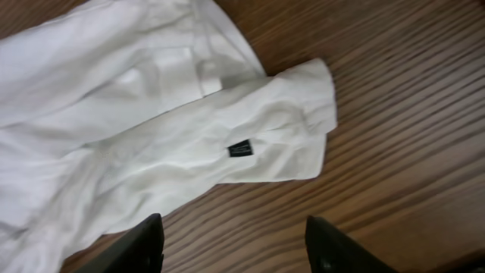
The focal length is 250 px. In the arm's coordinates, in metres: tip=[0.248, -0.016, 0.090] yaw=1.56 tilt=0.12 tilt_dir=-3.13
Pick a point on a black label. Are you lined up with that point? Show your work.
Black label: at (239, 150)
Where the gripper would land: (241, 152)
Gap right in the image ≈ -0.001 m
Gap up in the image ≈ 0.001 m
Image right, in the arm's axes = (cos(yaw), sin(yaw)) = (cos(1.56), sin(1.56)) = (0.011, 1.000)
Image up, in the arm's axes = (-sin(yaw), cos(yaw)) = (-1.000, 0.011)
Move = gap right × image right + gap up × image up = -0.001 × (0.011, 1.000) + 0.001 × (-1.000, 0.011) = (-0.001, -0.001) m
New position = tip + move = (0.248, -0.016) + (-0.001, -0.001) = (0.247, -0.017) m
Length of the move = √((-0.001)² + (-0.001)²) = 0.001 m
Lined up (within 0.02 m)? 0.001 < 0.02, so yes
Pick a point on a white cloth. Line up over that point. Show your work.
White cloth: at (118, 133)
Where the gripper would land: (241, 152)
Gap right in the image ≈ -0.086 m
Gap up in the image ≈ 0.011 m
Image right, in the arm's axes = (cos(yaw), sin(yaw)) = (cos(1.56), sin(1.56)) = (0.011, 1.000)
Image up, in the arm's axes = (-sin(yaw), cos(yaw)) = (-1.000, 0.011)
Move = gap right × image right + gap up × image up = -0.086 × (0.011, 1.000) + 0.011 × (-1.000, 0.011) = (-0.012, -0.086) m
New position = tip + move = (0.248, -0.016) + (-0.012, -0.086) = (0.236, -0.102) m
Length of the move = √((-0.012)² + (-0.086)²) = 0.087 m
Lined up before moving (within 0.02 m)? 0.087 ≥ 0.02, so no
